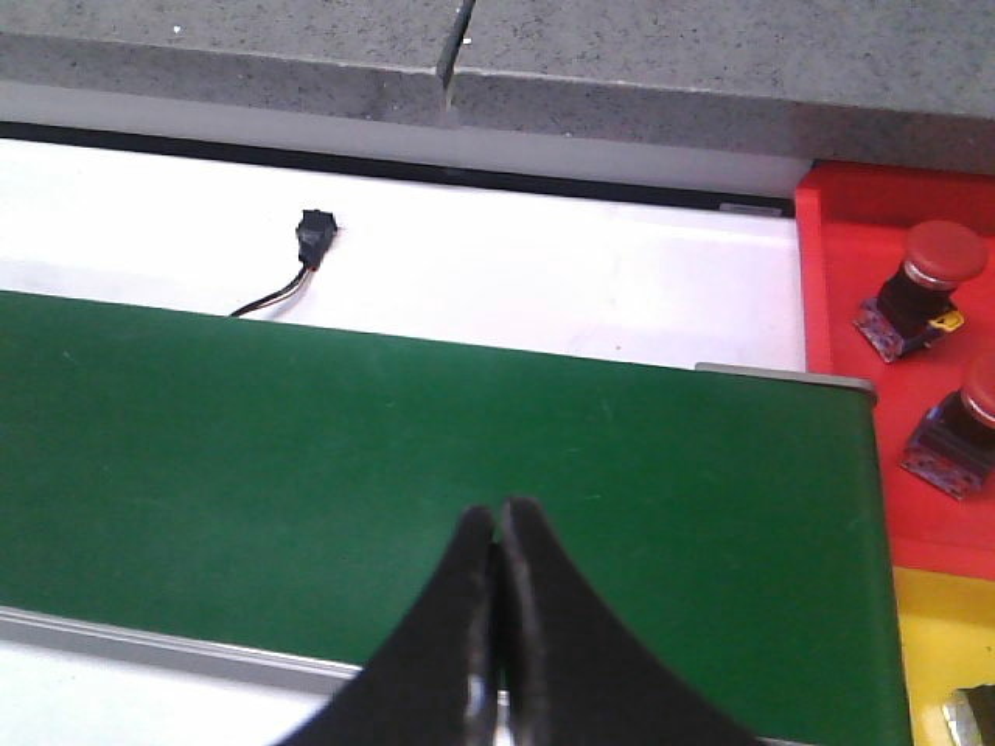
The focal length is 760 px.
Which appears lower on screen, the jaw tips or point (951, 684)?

point (951, 684)

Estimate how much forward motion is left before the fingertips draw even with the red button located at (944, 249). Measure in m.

0.273

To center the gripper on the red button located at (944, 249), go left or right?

right

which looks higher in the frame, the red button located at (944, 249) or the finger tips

the red button located at (944, 249)

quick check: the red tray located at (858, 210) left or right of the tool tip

right

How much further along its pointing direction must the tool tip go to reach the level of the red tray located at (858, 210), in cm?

38.0

